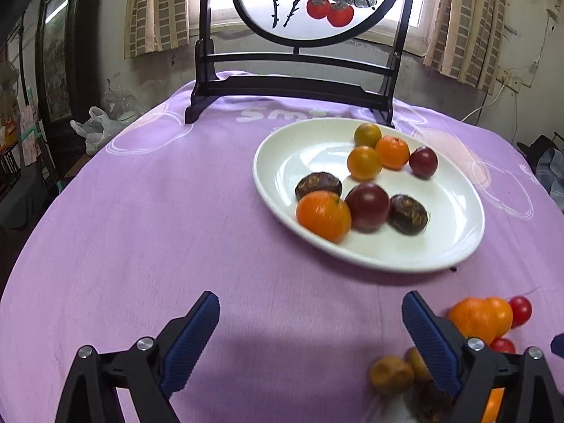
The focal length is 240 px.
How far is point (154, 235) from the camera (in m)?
0.18
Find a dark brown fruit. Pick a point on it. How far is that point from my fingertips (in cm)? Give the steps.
Where the fingertips would meet: pixel (309, 292), depth ~ 13.1 cm
Dark brown fruit: pixel (320, 180), depth ~ 21.5 cm
Ahead = object depth - fingertip depth = 21.5 - 13.1 = 8.4 cm
Right of the fingertips ~ 1.0 cm
Down from the fingertips ~ -7.9 cm
Total distance = sqrt(ahead**2 + right**2 + down**2) = sqrt(8.4**2 + 1.0**2 + (-7.9)**2) = 11.6 cm
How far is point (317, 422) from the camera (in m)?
0.11
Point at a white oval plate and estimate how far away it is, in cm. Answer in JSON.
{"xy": [305, 147], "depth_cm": 29.0}
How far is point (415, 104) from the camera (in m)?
0.91
